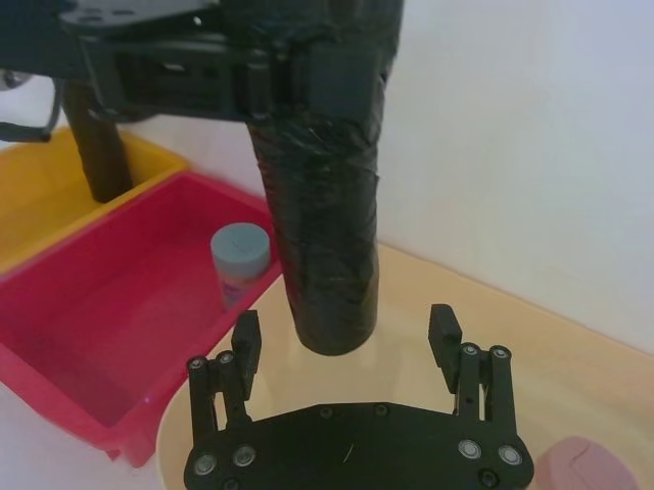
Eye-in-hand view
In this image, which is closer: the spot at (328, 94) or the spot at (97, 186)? the spot at (328, 94)
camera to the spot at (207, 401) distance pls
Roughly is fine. around 135 millimeters
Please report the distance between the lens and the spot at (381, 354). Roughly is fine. around 369 millimeters
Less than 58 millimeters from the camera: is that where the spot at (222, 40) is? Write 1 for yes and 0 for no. 0
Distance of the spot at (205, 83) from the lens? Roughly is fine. around 103 millimeters
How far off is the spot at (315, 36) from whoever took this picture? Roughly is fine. around 104 millimeters
